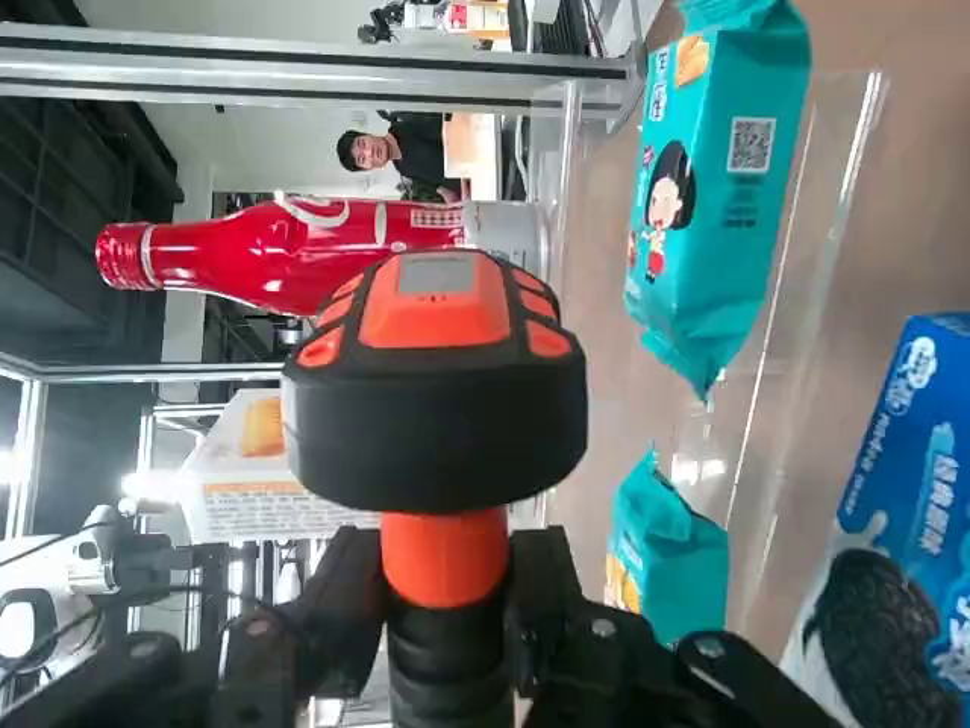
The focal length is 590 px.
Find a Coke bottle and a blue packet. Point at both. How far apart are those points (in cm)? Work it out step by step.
Coke bottle: at (278, 257), depth ≈ 24.1 cm
Blue packet: at (725, 87), depth ≈ 16.3 cm
Difference across the image ≈ 15.6 cm
Depth difference = 24.1 - 16.3 = 7.8 cm
Total distance = √(difference across the image² + depth difference²) = √(15.6² + 7.8²) = 17.4 cm
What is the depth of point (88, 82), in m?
0.457
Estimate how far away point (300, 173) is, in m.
5.768
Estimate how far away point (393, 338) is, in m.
0.100
